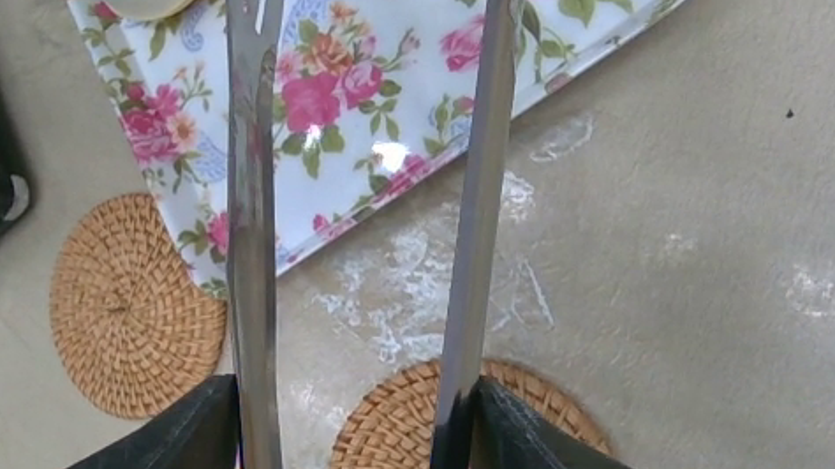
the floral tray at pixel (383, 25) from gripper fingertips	15.3 cm
